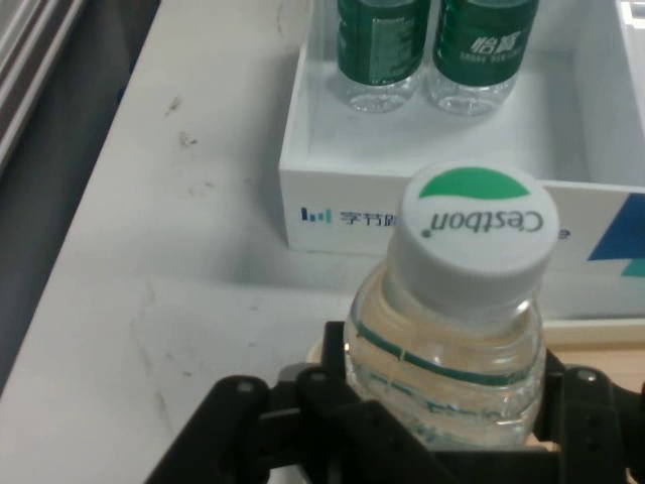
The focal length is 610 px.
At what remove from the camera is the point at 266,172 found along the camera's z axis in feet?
1.386

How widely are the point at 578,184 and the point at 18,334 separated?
2.001 feet

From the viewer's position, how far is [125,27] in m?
0.978

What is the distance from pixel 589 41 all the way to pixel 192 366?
34.8 centimetres

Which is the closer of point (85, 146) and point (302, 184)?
point (302, 184)

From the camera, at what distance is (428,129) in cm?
43.7

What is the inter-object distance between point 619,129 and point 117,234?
1.040ft

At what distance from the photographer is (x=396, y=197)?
1.089 ft

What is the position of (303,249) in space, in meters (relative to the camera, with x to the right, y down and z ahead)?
(-0.012, 0.005, 0.385)

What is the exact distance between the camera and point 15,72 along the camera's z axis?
56.7 cm

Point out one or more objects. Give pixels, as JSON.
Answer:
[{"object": "bottle", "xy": [450, 323]}]

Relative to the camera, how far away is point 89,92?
85.1 cm

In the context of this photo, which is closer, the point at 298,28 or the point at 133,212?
the point at 133,212

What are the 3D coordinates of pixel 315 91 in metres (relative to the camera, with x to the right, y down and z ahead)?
(-0.005, -0.108, 0.437)

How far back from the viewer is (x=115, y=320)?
36.5cm

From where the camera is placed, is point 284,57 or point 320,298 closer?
point 320,298

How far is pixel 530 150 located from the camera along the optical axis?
1.385ft

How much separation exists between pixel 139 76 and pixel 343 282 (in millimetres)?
244
